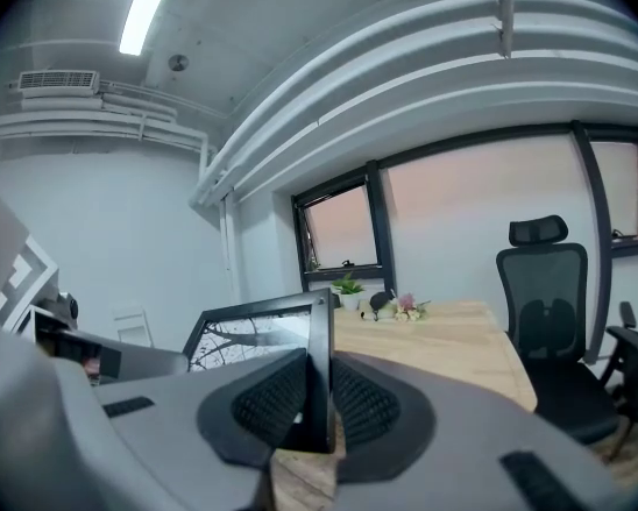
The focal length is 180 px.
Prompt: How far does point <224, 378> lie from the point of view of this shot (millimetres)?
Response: Roughly 62 millimetres

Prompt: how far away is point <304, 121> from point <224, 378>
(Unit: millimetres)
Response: Roughly 1342 millimetres

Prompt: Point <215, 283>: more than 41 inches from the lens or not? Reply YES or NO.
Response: YES

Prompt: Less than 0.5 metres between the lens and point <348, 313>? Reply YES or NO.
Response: NO

